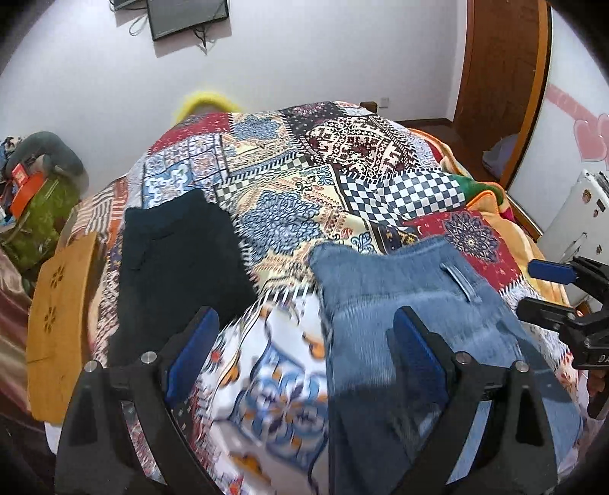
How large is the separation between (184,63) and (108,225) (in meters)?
0.930

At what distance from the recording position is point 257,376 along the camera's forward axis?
170mm

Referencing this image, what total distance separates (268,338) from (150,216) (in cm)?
35.6

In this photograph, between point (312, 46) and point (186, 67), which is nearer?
point (186, 67)

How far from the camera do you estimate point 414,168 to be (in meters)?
0.403

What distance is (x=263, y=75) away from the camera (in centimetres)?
106.7

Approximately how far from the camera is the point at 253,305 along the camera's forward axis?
0.728ft

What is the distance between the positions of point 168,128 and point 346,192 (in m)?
1.252

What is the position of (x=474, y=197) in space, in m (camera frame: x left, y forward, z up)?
(-0.319, 0.350, 0.092)

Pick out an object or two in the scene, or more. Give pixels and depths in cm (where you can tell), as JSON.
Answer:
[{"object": "patterned bedspread", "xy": [297, 198], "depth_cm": 33.0}, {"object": "white appliance", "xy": [578, 213]}, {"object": "green bag", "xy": [41, 213]}, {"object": "wooden board", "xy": [57, 304]}]

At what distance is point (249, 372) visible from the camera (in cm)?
17.4

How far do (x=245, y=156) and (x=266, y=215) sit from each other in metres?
0.232

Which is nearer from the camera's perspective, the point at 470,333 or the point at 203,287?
the point at 470,333

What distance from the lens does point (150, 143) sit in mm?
1059

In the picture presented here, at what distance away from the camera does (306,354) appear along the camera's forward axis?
18.8 centimetres

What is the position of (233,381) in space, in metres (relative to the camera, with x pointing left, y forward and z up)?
(0.064, 0.174, -0.119)

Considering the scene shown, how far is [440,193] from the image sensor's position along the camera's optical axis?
36.5 centimetres

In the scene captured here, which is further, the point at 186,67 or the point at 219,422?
the point at 186,67
